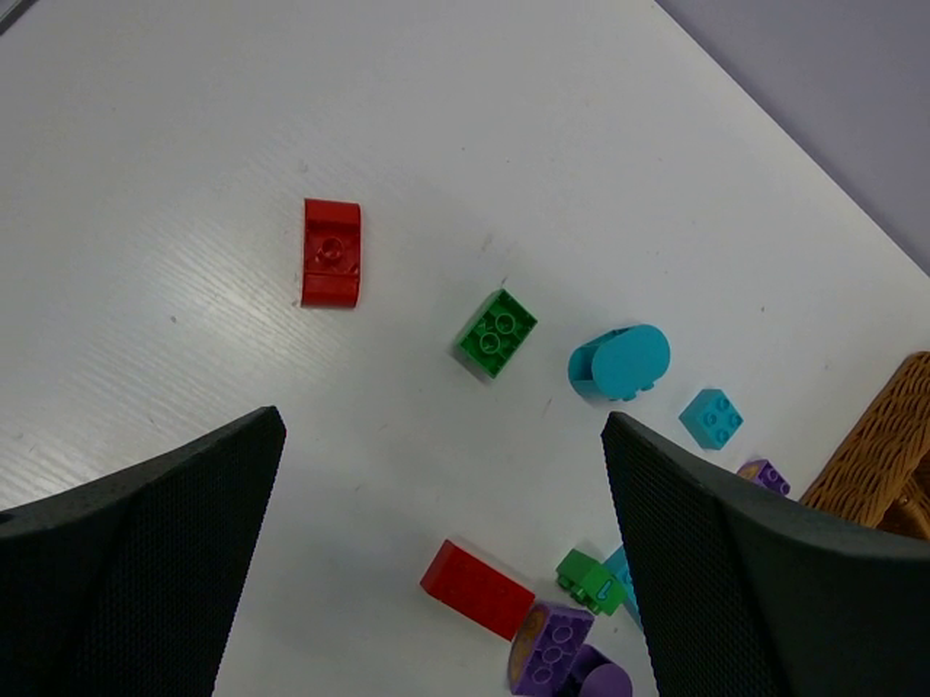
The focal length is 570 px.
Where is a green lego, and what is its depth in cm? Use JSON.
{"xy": [496, 334], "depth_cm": 34.5}
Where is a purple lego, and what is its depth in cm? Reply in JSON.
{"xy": [550, 638], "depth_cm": 34.3}
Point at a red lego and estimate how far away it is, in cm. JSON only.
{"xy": [459, 580], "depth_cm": 33.3}
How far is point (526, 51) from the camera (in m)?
0.390
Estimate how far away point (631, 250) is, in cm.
40.7
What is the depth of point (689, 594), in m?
0.094
